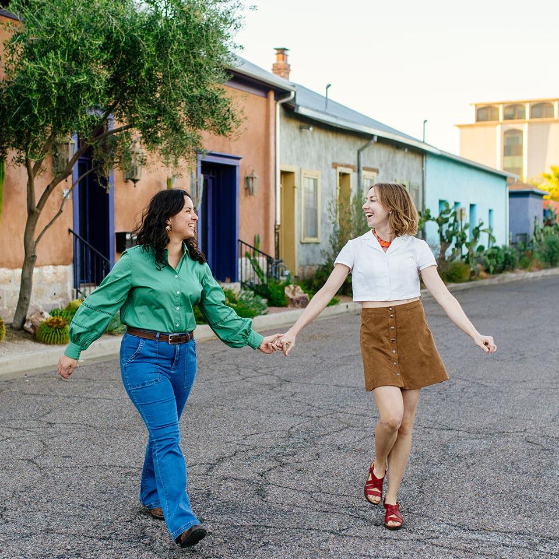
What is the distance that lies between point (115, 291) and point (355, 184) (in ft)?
62.5

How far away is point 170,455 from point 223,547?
0.49 metres

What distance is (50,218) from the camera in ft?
41.4

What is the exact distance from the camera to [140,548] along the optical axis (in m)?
4.06

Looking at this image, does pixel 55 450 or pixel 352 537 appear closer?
pixel 352 537

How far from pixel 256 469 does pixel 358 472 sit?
0.62 meters

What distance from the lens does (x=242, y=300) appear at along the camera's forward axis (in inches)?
578

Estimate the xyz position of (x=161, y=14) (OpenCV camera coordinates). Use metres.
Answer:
(-1.37, -3.08, 10.35)

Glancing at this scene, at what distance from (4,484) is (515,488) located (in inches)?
114

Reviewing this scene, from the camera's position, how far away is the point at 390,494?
4464 mm

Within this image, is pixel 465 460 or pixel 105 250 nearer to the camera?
pixel 465 460

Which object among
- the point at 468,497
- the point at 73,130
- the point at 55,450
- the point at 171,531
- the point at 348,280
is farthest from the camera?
the point at 348,280

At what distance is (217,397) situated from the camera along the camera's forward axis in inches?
309

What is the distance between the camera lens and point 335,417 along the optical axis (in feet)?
23.0

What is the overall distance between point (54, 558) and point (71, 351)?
0.92 metres

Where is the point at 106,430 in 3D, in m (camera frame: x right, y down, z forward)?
(-1.26, 1.10, 6.52)

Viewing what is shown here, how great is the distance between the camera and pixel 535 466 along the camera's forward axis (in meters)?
5.56

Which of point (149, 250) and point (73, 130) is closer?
point (149, 250)

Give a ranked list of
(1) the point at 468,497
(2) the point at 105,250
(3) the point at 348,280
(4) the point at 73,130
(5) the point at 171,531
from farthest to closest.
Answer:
(3) the point at 348,280 → (2) the point at 105,250 → (4) the point at 73,130 → (1) the point at 468,497 → (5) the point at 171,531

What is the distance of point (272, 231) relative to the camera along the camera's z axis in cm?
1892

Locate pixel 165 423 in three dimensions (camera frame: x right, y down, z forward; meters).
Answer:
(-0.52, 0.65, 4.06)

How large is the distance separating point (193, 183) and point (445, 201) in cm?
1534

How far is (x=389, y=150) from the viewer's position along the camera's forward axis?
25317 mm
